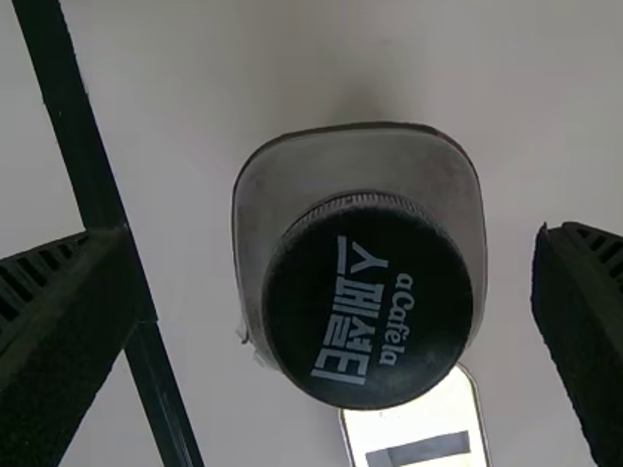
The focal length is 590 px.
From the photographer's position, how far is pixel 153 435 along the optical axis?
295mm

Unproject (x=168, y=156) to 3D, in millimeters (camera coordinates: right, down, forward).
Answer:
(-63, -35, 269)

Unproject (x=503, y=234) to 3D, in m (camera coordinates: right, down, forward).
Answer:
(0.090, 0.000, 0.266)

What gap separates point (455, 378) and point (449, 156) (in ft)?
0.398

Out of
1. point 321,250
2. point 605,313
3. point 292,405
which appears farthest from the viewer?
point 292,405

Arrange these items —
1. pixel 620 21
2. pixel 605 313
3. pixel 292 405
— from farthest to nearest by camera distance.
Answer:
pixel 292 405 > pixel 620 21 > pixel 605 313

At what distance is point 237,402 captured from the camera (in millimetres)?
289

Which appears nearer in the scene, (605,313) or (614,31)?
(605,313)

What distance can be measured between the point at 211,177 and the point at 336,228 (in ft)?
0.573

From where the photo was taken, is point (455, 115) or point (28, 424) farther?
point (455, 115)

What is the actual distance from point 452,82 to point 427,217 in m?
0.168

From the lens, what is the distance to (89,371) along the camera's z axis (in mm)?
102

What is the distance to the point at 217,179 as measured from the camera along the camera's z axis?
27.0 cm

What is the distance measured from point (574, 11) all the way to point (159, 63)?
0.186 metres

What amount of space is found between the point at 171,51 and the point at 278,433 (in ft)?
0.607

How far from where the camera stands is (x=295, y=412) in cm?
28.8

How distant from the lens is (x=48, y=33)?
0.263 meters

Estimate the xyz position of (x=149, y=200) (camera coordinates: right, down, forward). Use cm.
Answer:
(-7.3, -1.5, 27.4)

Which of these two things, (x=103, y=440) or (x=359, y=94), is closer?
(x=359, y=94)

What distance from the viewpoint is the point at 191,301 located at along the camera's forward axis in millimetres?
281

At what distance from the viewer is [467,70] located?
253 millimetres

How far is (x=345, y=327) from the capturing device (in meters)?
0.106
